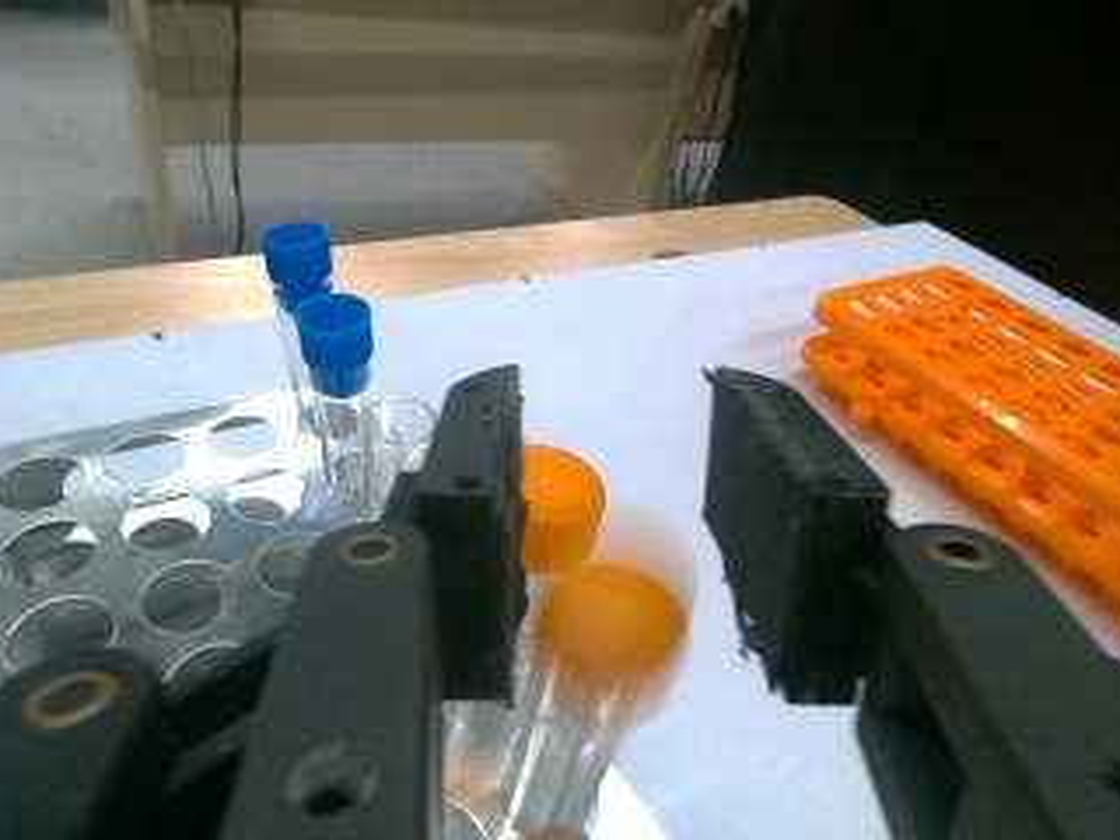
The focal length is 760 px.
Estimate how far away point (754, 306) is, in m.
0.466
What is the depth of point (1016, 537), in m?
0.333
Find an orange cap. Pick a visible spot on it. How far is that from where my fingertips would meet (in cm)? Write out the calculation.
Where the fingertips would meet: pixel (606, 433), depth ≈ 11.2 cm
Orange cap: pixel (561, 481), depth ≈ 10.4 cm
Ahead = object depth − fingertip depth = 10.4 − 11.2 = -0.8 cm
Right of the fingertips ≈ -0.7 cm
Down from the fingertips ≈ 0.6 cm
Distance = √(ahead² + right² + down²) = √((-0.8)² + (-0.7)² + 0.6²) = 1.2 cm
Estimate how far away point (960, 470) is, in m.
0.337
